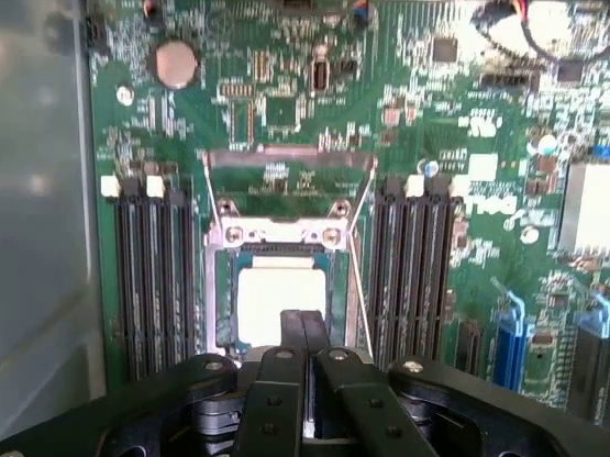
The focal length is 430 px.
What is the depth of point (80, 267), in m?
0.200
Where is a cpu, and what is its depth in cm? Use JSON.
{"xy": [275, 287], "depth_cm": 20.7}
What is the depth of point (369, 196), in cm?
20.7
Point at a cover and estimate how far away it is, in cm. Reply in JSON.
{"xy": [287, 158], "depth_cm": 20.4}
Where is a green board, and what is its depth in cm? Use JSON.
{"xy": [275, 76], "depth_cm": 19.7}
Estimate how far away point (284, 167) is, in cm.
20.5
